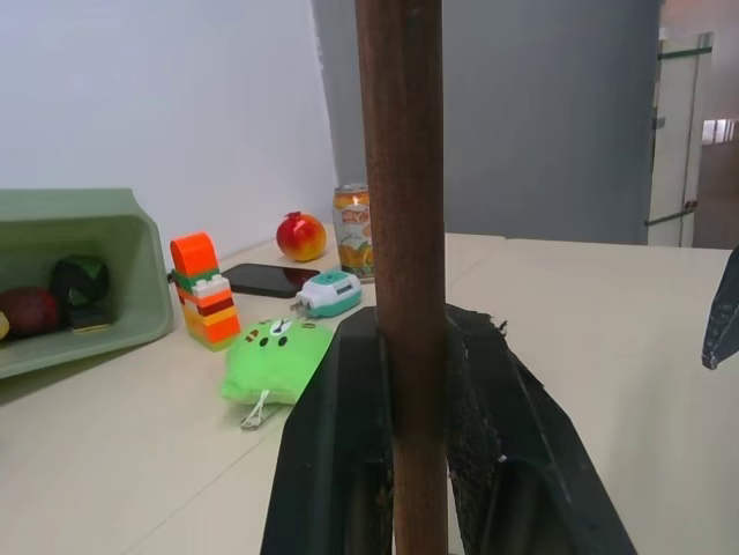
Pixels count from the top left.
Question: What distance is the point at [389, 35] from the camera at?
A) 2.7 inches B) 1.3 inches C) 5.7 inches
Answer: A) 2.7 inches

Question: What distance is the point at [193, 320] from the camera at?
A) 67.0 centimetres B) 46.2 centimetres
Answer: B) 46.2 centimetres

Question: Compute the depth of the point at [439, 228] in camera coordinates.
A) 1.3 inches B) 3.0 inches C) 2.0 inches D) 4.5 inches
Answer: B) 3.0 inches

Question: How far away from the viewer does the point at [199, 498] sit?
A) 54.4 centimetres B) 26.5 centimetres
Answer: B) 26.5 centimetres

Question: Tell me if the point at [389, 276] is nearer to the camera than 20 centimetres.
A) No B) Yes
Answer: B) Yes

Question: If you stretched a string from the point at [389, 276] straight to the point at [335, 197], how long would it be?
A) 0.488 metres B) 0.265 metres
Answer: A) 0.488 metres

